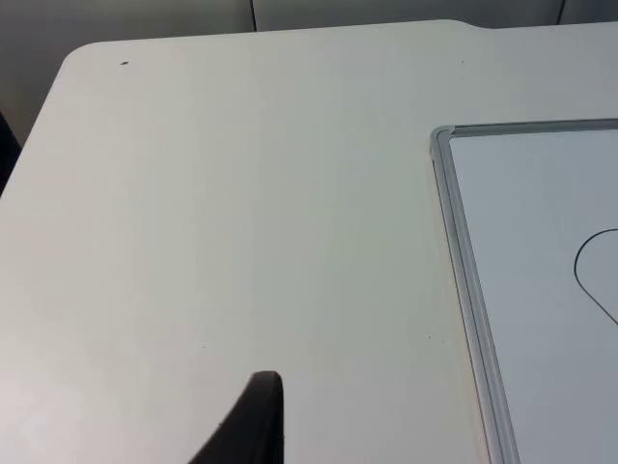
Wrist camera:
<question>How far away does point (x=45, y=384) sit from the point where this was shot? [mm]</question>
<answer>About 432mm from the camera.</answer>
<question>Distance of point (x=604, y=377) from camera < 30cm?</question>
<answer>no</answer>
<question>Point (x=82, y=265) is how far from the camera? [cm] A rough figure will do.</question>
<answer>Close to 51cm.</answer>
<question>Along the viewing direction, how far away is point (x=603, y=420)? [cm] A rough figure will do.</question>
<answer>It's about 38cm away.</answer>
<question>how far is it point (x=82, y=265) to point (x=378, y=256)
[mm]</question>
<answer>~251mm</answer>
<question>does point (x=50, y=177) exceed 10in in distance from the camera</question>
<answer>yes</answer>
